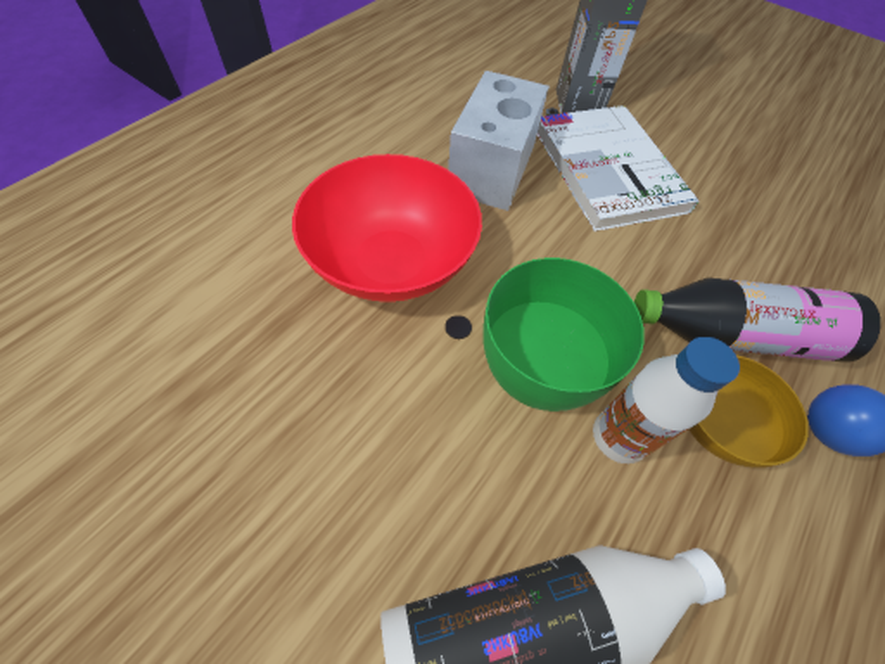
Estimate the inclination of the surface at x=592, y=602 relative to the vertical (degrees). Approx. 78 degrees
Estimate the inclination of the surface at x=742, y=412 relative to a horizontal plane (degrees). Approx. 0 degrees
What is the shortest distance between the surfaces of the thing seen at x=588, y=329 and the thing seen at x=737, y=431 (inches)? Approx. 2.2 inches
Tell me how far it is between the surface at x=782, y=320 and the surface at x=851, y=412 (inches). Approx. 3.2 inches
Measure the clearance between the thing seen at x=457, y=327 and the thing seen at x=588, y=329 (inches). Approx. 0.6 inches
